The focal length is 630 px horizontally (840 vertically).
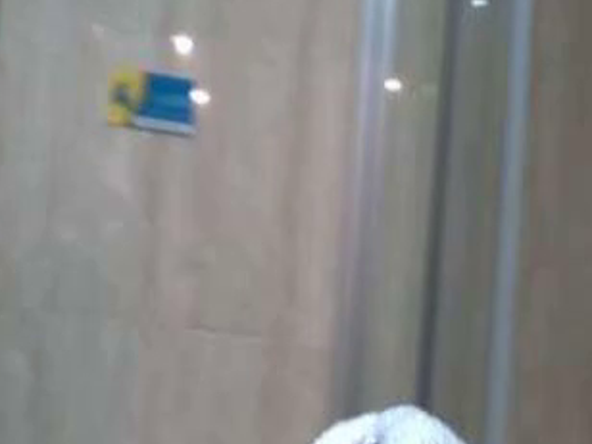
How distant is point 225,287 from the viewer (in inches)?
35.09

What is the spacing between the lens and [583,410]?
0.921 m

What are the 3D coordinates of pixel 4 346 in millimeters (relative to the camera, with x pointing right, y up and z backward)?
(-386, -127, -871)

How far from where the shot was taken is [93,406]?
87.1 centimetres

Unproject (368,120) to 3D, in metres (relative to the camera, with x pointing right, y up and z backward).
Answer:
(0.104, 0.107, -0.889)

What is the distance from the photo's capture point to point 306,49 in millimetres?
917

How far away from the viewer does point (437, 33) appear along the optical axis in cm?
90.9

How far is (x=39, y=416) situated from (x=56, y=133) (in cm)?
28.7

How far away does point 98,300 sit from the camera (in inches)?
34.69

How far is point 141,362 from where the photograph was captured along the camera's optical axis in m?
0.878

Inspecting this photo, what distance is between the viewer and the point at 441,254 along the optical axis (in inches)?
35.44

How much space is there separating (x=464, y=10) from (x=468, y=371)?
0.400 meters

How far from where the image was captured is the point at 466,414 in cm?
87.6

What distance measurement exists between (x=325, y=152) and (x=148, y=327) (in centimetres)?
30.9

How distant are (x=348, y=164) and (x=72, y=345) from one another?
1.394 ft

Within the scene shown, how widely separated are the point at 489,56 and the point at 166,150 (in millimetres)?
479

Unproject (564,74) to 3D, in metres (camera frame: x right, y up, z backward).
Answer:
(0.418, 0.173, -0.944)

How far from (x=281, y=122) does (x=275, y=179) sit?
63mm
